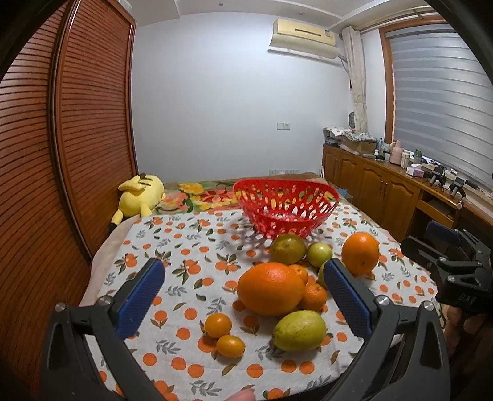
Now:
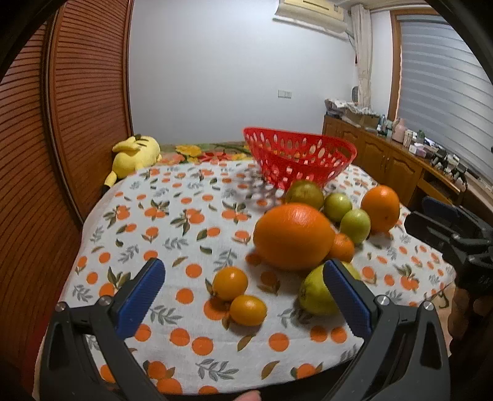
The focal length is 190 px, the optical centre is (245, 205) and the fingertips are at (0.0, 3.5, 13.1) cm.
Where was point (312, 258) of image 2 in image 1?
[284, 307]
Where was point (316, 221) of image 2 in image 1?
[286, 279]
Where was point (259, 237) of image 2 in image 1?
[241, 290]
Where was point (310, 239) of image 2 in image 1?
[280, 293]
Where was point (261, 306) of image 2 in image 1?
[240, 344]
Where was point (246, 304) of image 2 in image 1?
[228, 342]
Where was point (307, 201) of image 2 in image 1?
[288, 254]
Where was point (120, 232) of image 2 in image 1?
[129, 278]
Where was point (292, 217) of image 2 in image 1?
[266, 276]
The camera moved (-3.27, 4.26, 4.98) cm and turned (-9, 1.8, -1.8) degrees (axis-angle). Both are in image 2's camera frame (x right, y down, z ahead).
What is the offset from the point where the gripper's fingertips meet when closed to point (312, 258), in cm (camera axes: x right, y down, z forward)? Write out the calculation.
In image 1: (284, 307)
Lens distortion: large, but it has little effect on this depth
Without the rotation = (284, 307) rotated by (9, -1.8, 1.8) degrees = (273, 272)
Disparity in x = 273 - 312 = -39 px
Pixels from centre = 273 - 245 = 28 px
Depth = (focal length · move right - pixels from centre · move ahead) / disparity = (190 · (-3.27) - 28 · 4.98) / (-39) = (-621.3 - 139.44) / (-39) = -760.74 / (-39) = 19.5 cm
Right of the camera ≈ 7.4 cm
Down from the camera ≈ 6.0 cm
Offset = (right, down, depth) - fingertips = (7.4, 6.0, 19.5) - (0.0, 3.5, 13.1) = (7.4, 2.5, 6.4) cm
Between the fingers? no
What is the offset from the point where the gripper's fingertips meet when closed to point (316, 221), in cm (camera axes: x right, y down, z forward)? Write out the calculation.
In image 1: (286, 279)
Lens distortion: small
Without the rotation = (286, 279) rotated by (9, -1.8, 1.8) degrees = (276, 247)
Disparity in x = 276 - 316 = -40 px
Pixels from centre = 276 - 245 = 31 px
Depth = (focal length · move right - pixels from centre · move ahead) / disparity = (190 · (-3.27) - 31 · 4.98) / (-40) = (-621.3 - 154.38) / (-40) = -775.68 / (-40) = 19.4 cm
Right of the camera ≈ 7.7 cm
Down from the camera ≈ 1.8 cm
Offset = (right, down, depth) - fingertips = (7.7, 1.8, 19.4) - (0.0, 3.5, 13.1) = (7.7, -1.7, 6.3) cm
Between the fingers? no
